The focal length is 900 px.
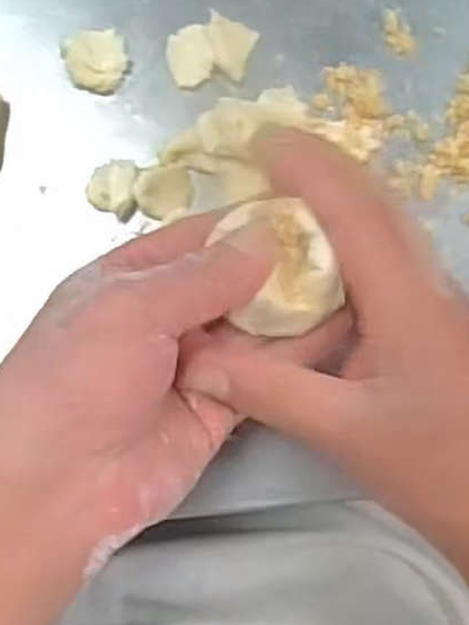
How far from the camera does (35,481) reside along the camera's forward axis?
256 mm

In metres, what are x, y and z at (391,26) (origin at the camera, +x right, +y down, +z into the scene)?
(0.073, -0.132, 0.415)

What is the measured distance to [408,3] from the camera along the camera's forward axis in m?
0.42

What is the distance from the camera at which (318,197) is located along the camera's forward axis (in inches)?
12.20

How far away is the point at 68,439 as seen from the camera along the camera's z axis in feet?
0.85

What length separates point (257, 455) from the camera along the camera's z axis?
0.39 metres

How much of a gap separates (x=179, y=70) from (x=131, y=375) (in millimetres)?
184

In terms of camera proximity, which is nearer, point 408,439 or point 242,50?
point 408,439

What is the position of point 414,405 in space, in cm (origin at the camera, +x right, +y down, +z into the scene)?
(6.2, 3.2, 30.4)

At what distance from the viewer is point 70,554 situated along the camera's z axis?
0.27 meters

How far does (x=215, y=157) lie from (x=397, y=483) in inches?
6.53

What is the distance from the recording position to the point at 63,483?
0.26 metres

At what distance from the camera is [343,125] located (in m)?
0.40

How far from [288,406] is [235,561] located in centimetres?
18.1

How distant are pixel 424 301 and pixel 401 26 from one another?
171 mm

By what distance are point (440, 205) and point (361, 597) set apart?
0.671 feet

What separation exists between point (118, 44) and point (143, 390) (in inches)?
7.46

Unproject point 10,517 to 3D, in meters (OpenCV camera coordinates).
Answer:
(-0.062, 0.057, 0.254)

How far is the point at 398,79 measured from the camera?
16.35 inches
